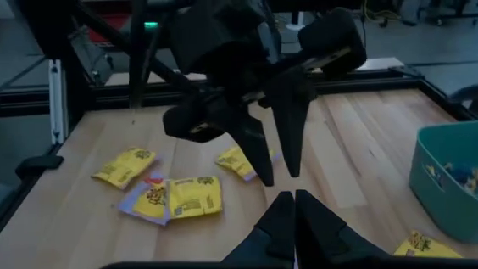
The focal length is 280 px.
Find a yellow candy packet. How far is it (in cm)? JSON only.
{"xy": [119, 170], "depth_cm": 40.9}
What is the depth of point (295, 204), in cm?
9.1
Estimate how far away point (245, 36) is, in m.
0.199
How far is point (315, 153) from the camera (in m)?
0.451
